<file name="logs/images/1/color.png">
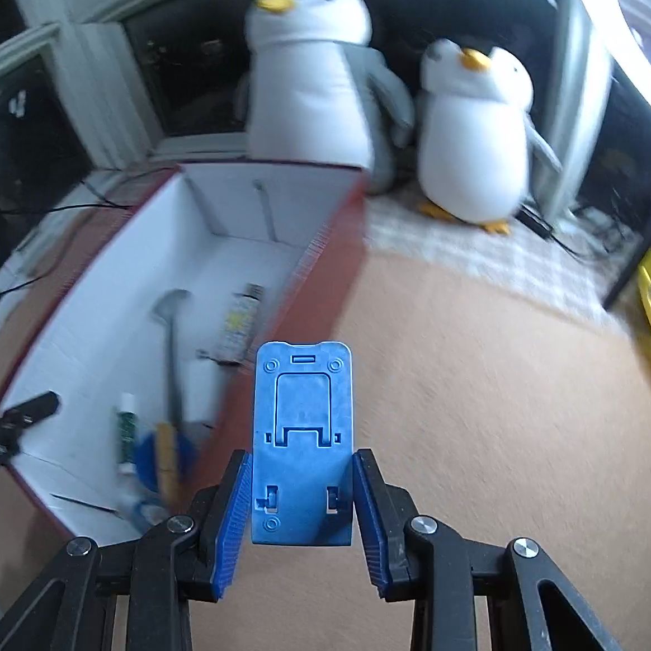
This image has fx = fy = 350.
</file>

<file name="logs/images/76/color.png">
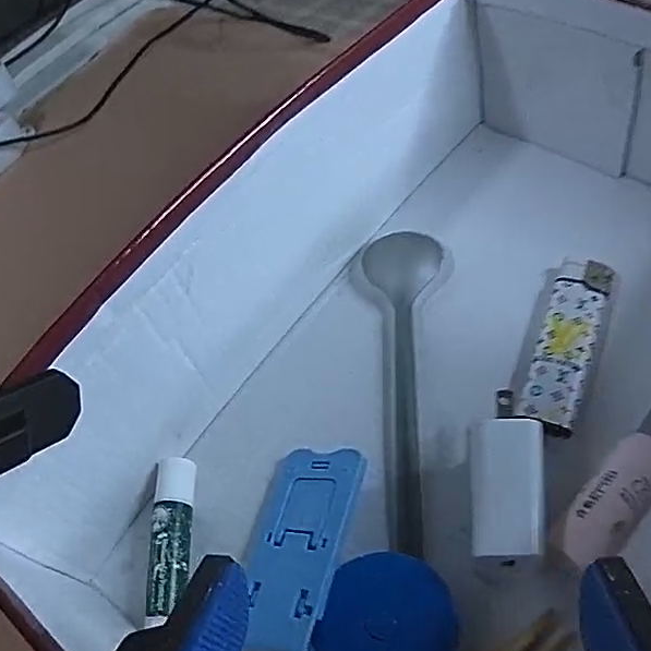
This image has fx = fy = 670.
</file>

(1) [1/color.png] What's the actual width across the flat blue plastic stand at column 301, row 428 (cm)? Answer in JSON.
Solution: {"answer_cm": 3.6}
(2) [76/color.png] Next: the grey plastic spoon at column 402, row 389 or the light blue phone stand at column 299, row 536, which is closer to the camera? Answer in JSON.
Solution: {"answer": "light blue phone stand"}
